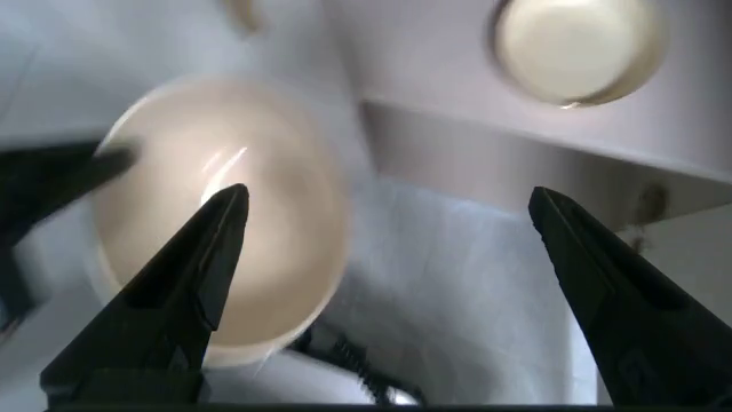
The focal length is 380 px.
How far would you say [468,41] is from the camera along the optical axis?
1.263 ft

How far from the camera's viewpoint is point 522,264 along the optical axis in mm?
702

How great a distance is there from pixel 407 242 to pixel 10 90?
0.620m

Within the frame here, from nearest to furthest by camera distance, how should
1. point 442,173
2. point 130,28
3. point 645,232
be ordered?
point 130,28, point 645,232, point 442,173

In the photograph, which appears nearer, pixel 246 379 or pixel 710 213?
pixel 710 213

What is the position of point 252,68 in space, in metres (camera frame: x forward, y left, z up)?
(0.340, 0.104, 0.125)

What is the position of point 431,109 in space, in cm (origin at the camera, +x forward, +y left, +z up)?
(37.5, -6.6, 9.6)

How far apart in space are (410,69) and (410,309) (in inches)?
18.93

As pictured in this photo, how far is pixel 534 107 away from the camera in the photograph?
36.4cm

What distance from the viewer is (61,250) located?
57.8cm

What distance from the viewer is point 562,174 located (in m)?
0.597

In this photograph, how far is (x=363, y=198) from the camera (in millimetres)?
763

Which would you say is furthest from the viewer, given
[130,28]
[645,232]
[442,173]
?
[442,173]

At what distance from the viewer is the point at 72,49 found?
41.6 cm

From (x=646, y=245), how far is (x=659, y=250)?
28mm

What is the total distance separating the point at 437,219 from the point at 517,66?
39.9 cm

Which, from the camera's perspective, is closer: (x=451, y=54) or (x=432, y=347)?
(x=451, y=54)

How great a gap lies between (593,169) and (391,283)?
0.401 meters

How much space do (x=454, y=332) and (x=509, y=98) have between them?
0.481m

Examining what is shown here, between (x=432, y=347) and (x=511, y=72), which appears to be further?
(x=432, y=347)

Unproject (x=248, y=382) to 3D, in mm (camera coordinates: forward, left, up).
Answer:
(509, 162, -246)

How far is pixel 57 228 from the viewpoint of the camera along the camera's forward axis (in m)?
0.566

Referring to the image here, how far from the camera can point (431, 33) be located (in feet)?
1.284
